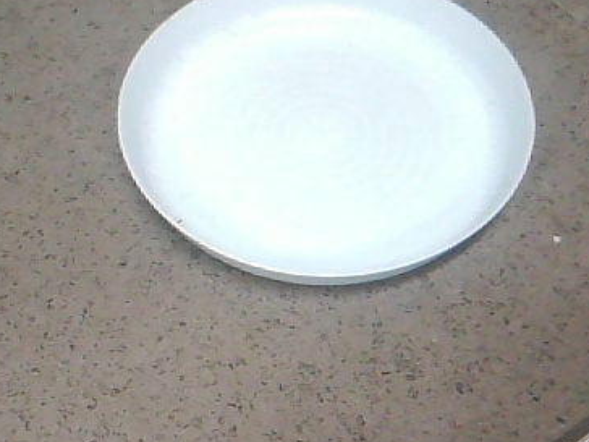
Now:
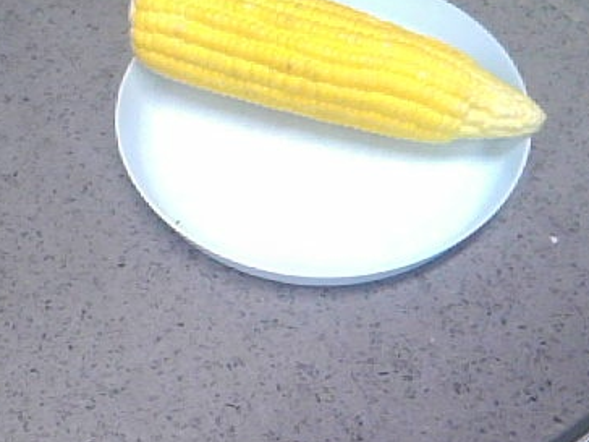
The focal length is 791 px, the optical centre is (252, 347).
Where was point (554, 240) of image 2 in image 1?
[556, 239]
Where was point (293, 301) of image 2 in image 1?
[296, 301]
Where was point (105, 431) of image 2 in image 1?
[107, 430]
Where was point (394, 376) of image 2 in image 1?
[396, 376]
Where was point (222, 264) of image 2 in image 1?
[225, 264]
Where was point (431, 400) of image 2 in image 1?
[433, 400]
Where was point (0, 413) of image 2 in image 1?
[2, 412]
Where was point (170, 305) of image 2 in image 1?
[172, 304]
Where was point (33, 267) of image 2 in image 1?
[34, 266]
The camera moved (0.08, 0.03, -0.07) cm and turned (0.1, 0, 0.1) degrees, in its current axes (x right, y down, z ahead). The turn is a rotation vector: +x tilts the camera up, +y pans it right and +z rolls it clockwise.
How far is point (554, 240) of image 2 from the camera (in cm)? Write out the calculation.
Match in image 1: (556, 239)
Lens distortion: small
Without the rotation = (556, 239) rotated by (-0.1, 0, -0.1) degrees = (556, 240)
Parallax in x = 556 − 554 = 2 px, too small to triangulate
Estimated depth ≈ 34.2 cm
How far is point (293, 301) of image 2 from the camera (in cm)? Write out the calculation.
Match in image 1: (296, 301)
Lens distortion: small
Without the rotation = (296, 301) rotated by (-0.1, 0, -0.1) degrees = (296, 302)
Parallax in x = 296 − 293 = 3 px, too small to triangulate
Estimated depth ≈ 32.9 cm
